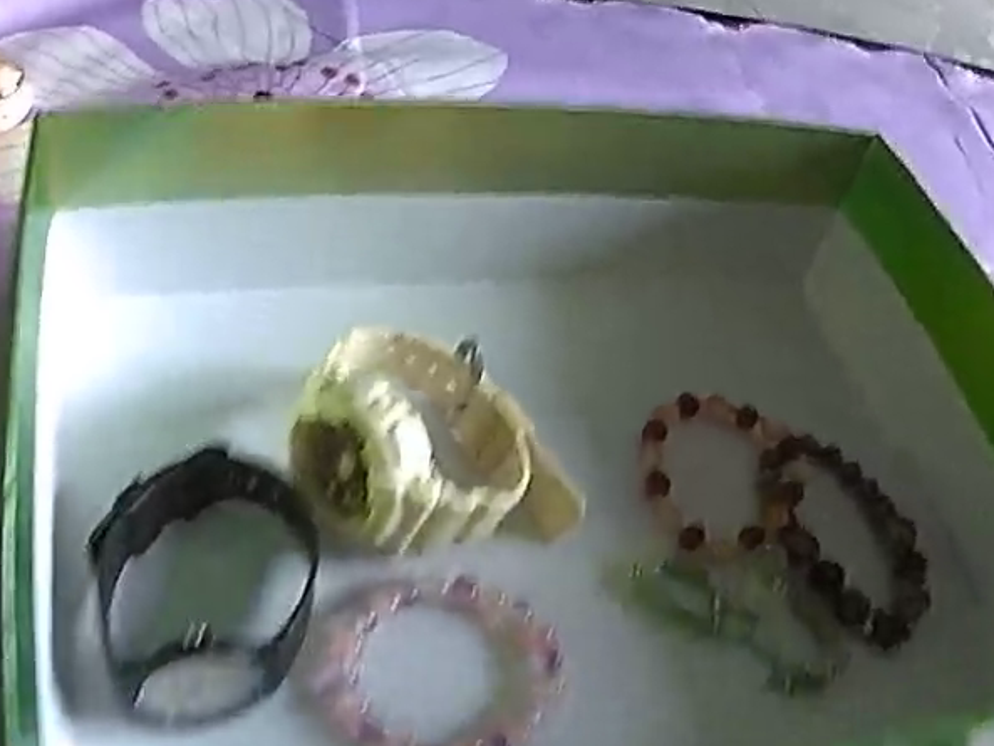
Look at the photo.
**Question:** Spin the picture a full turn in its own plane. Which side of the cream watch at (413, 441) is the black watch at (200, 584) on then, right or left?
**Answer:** Left.

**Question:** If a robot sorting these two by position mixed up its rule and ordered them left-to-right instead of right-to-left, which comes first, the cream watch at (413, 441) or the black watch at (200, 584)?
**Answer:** The black watch.

